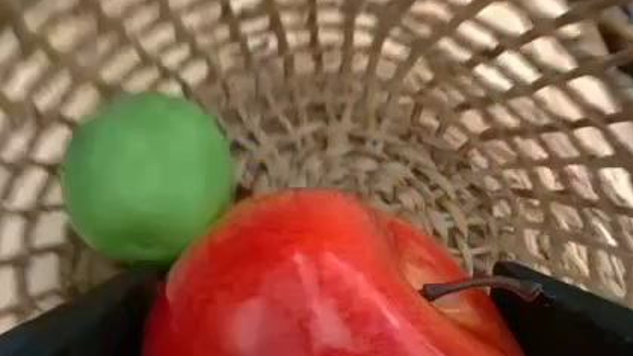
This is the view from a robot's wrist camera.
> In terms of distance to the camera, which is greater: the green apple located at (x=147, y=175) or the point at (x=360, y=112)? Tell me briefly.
the point at (x=360, y=112)
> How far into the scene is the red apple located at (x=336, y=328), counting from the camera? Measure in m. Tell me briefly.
Roughly 0.072 m.
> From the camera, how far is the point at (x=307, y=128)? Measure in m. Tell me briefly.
The camera is 0.307 m from the point at (x=307, y=128).
